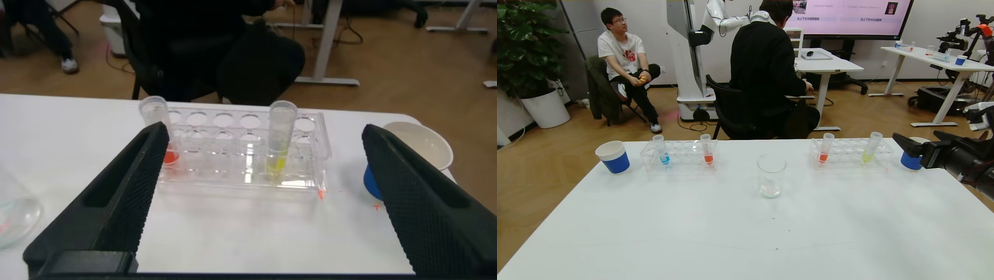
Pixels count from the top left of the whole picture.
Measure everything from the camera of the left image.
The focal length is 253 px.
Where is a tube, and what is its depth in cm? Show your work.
Pixel: (280, 144)
Edge pixels: (268, 141), (290, 143)
Apparent size = sqrt((290 - 268)^2 + (143 - 141)^2) = 22 px
Real size ≈ 2.6 cm
Distance = focal length * real size / apparent size = 253 * 2.6 / 22 = 29.9 cm
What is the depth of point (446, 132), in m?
1.445
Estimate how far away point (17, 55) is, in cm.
205.8
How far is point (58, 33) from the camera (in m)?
1.802
